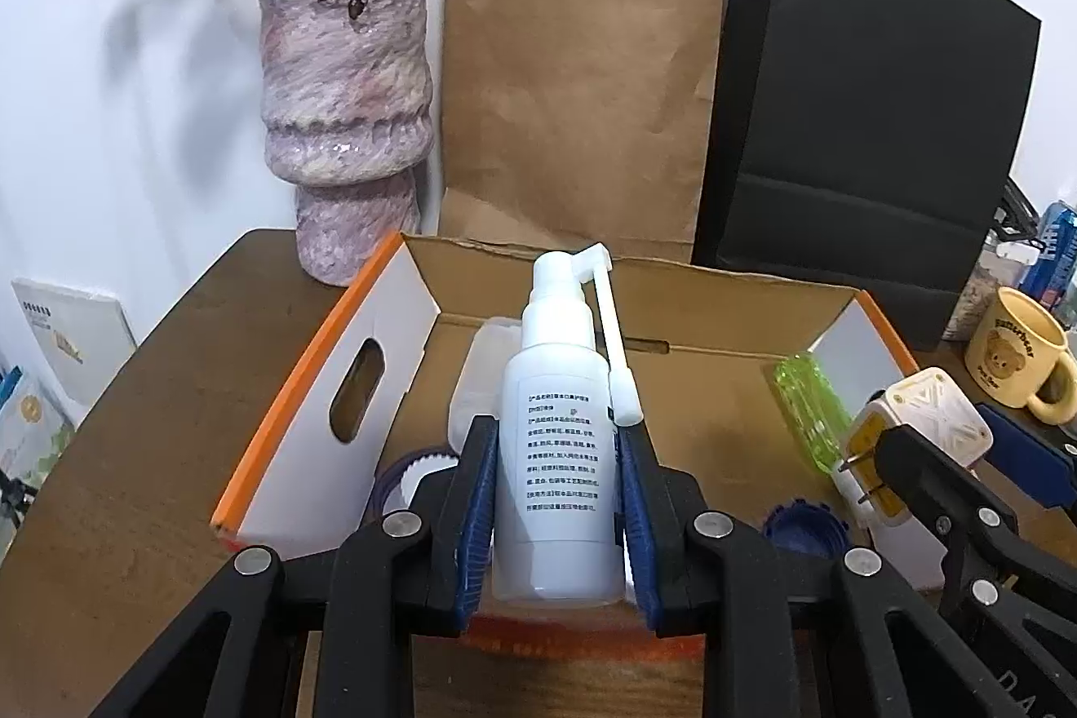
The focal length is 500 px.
Suppose a gust pushed the white bottle at 557,552 rightward in the camera's view. Would that bring it nearer to the mottled pink vase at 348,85 side to side?

no

Which direction, left or right, must x grow across the image so that the white bottle at 557,552 gets a smaller x than the mottled pink vase?

left

Suppose a haze effect is added that grows stronger toward the bottom of the picture; which of the mottled pink vase or the white bottle at 557,552 looks hazier?

the white bottle

After applying np.flipud to the image, which would appear higher, the white bottle at 557,552 or the mottled pink vase?

the white bottle

First claim: the white bottle at 557,552 is closer to the camera than the mottled pink vase. Second claim: the mottled pink vase is closer to the camera than the white bottle at 557,552. Which should be accepted, the first claim or the second claim?

the first claim

